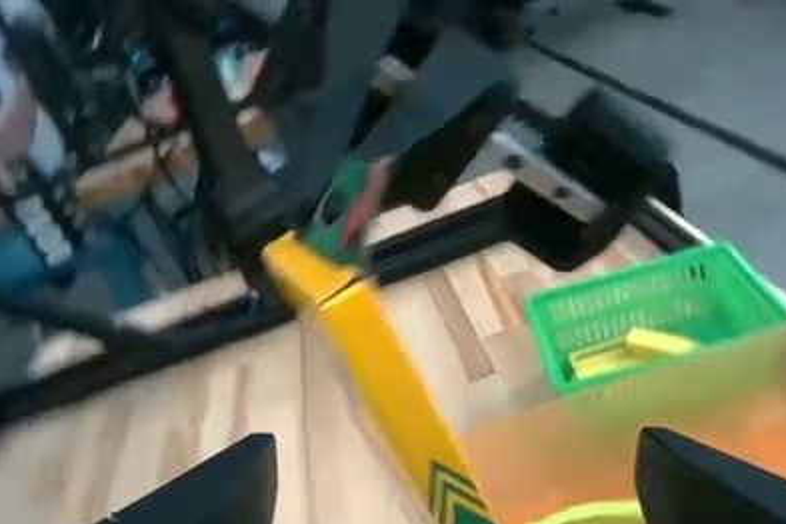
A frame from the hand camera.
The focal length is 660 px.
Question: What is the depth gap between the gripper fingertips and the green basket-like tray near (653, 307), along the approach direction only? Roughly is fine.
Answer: 379 mm

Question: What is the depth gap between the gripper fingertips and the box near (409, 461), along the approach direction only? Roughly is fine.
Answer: 18 mm

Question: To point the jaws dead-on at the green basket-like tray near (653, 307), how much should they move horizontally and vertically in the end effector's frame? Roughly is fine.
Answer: Right: 171 mm; down: 81 mm

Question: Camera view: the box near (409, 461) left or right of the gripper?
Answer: Left

